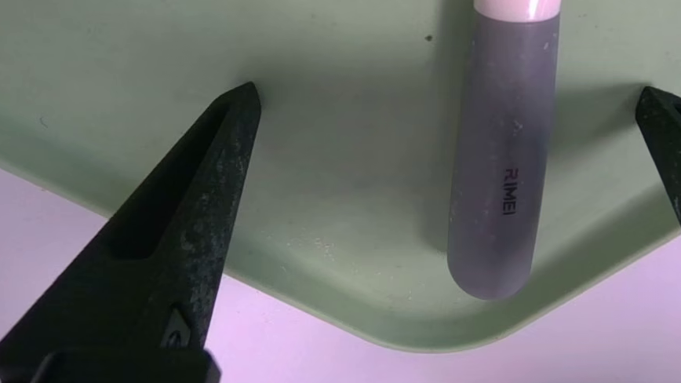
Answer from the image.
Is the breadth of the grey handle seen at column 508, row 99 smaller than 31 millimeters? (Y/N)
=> Y
